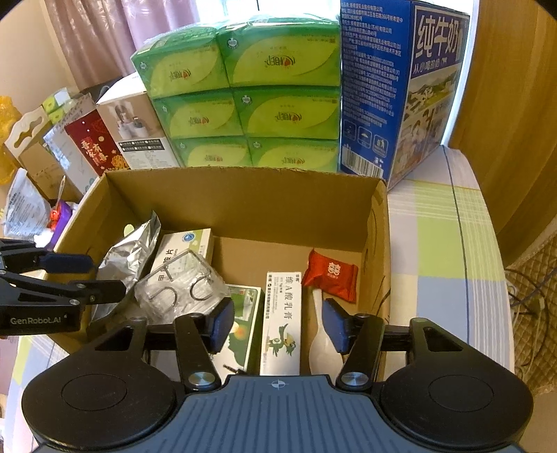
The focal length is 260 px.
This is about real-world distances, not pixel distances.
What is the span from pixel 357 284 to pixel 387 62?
0.26 m

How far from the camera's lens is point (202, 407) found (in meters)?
0.05

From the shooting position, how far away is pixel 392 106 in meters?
0.25

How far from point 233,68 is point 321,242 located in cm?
24.0

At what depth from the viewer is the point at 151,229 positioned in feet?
1.04

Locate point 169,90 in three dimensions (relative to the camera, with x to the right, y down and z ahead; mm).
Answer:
(-147, -207, 294)

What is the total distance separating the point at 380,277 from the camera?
0.17m

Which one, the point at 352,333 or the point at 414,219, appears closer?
the point at 352,333

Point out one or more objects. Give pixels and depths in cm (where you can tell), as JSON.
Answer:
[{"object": "clear tray", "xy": [181, 292]}, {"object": "spoon", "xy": [321, 342]}, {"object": "milk carton", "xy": [393, 87], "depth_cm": 22.9}, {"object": "ointment box", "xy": [282, 320], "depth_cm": 26.0}, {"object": "cardboard box", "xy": [243, 206], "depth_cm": 28.9}, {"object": "stacked tissue packs", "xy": [243, 93], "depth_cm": 28.8}]

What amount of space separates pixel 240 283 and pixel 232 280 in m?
0.01

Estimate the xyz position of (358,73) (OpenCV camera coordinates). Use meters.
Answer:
(0.099, -0.199, 0.254)

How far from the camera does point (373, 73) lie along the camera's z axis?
0.24 meters

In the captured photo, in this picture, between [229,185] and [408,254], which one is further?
[408,254]

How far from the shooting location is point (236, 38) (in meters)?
0.22

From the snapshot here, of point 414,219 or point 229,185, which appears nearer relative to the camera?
point 229,185

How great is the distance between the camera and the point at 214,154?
0.39 metres

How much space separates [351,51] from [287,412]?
0.33 meters

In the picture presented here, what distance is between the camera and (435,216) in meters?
0.34
